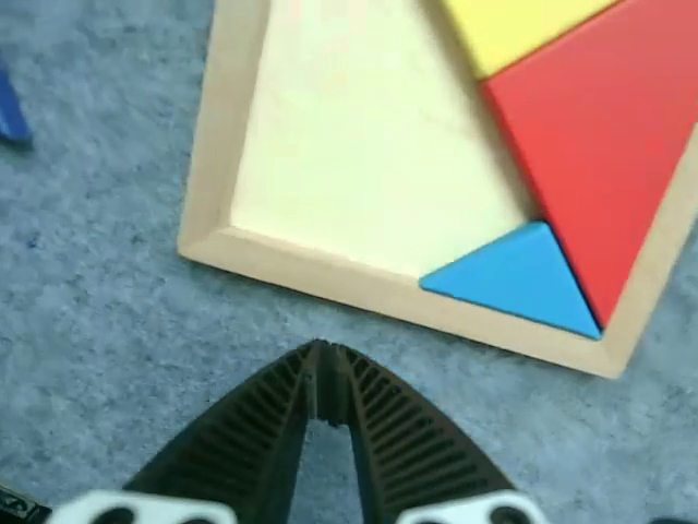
Taking depth into account, point 623,54 and point 646,312 are 7 centimetres apart.
Taking depth into account, point 497,338 and point 670,370 are 5 centimetres apart.
Taking depth into account, point 50,304 and point 558,335 are 15 centimetres apart.
The nearer to the camera, of point 623,54 and point 558,335, is point 623,54.
Point 442,288 is at a depth of 13 centimetres.
